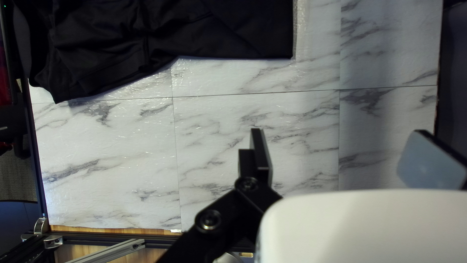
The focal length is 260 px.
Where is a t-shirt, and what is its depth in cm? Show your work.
Location: (146, 38)
Edge pixels: (31, 51), (292, 51)
Size in the image = 292 − 31 = 261 px
Actual size ≈ 48.8 cm
Distance from the camera = focal length × actual size ÷ size in the image = 260 × 48.8 ÷ 261 = 48.6 cm
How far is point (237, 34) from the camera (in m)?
0.455
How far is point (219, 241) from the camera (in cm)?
9.2
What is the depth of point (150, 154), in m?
0.514
